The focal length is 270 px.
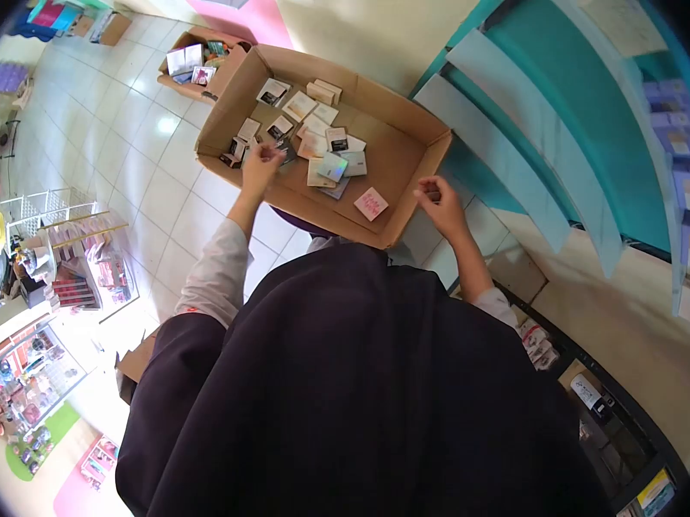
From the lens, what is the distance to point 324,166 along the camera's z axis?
690 millimetres

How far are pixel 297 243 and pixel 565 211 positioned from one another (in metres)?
1.14

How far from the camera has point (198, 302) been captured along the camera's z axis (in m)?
0.30

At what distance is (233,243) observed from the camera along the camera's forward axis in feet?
1.21

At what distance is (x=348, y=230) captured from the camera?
77.2cm

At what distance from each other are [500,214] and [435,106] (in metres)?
0.94

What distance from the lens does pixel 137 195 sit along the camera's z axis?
3.867 feet

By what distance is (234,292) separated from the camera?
0.36 m

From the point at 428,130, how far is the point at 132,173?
1.58 metres

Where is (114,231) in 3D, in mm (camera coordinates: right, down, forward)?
(-1358, -175, 1125)

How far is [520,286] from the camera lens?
4.364 ft

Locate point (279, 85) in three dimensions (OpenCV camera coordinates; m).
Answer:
(-0.187, -0.506, 0.637)

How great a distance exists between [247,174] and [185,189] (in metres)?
1.02

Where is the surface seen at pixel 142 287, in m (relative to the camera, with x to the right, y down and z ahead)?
(-1.281, 0.170, 1.311)

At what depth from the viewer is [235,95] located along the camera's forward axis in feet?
1.85

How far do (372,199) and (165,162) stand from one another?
46.61 inches

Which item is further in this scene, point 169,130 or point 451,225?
point 169,130

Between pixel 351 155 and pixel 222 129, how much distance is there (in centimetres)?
37.1

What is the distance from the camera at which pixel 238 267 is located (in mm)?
374
